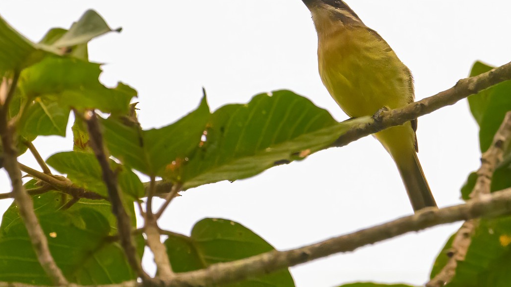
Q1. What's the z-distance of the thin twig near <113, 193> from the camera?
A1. 51.8 centimetres

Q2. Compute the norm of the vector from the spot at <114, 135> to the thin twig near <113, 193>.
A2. 5.3 centimetres

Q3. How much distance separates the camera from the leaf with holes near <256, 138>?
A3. 58.2 centimetres

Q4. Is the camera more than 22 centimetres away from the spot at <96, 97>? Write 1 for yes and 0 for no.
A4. 1

